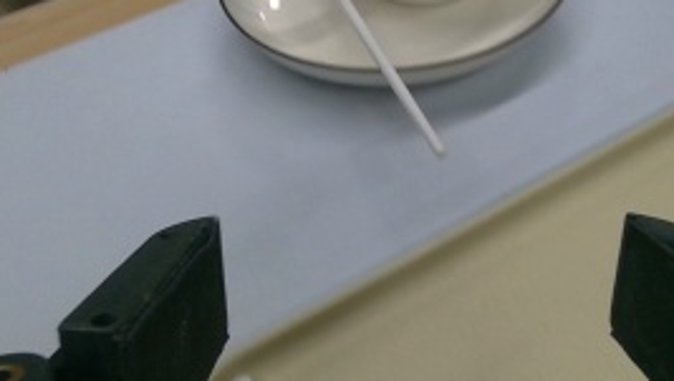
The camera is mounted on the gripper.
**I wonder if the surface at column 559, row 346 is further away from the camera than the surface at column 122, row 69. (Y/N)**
N

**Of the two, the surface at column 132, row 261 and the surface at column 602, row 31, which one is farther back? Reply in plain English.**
Of the surface at column 132, row 261 and the surface at column 602, row 31, the more remote from the camera is the surface at column 602, row 31.

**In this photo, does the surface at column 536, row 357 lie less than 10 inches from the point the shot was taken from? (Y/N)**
Y

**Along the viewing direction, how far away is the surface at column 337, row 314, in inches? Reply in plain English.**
In this image, the depth of the surface at column 337, row 314 is roughly 7.4 inches.

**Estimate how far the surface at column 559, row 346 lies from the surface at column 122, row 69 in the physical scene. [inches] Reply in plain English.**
The surface at column 122, row 69 and the surface at column 559, row 346 are 10.0 inches apart.

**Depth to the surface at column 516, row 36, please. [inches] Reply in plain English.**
The distance from the camera to the surface at column 516, row 36 is 9.2 inches.

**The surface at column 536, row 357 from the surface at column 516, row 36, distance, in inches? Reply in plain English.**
The distance separating the surface at column 536, row 357 and the surface at column 516, row 36 is roughly 5.3 inches.

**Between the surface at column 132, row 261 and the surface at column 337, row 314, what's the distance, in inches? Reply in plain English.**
A straight line from the surface at column 132, row 261 to the surface at column 337, row 314 would be 4.5 inches long.

